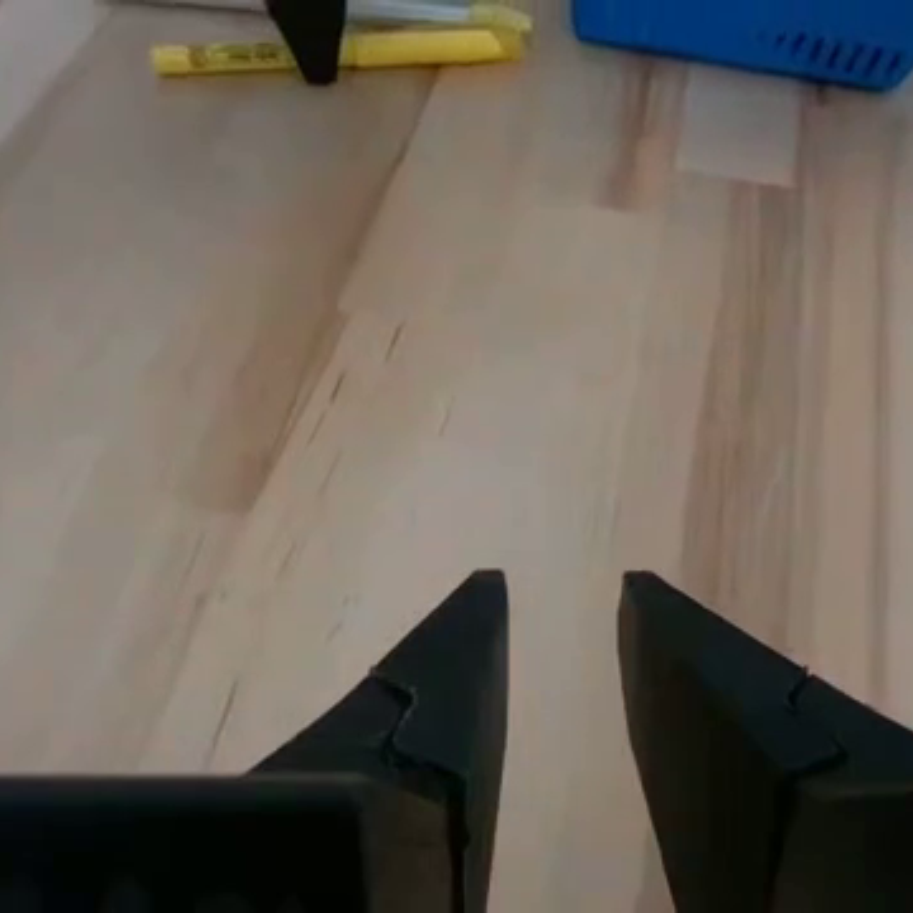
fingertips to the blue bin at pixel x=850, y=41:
117 mm right, 93 mm up, 230 mm forward
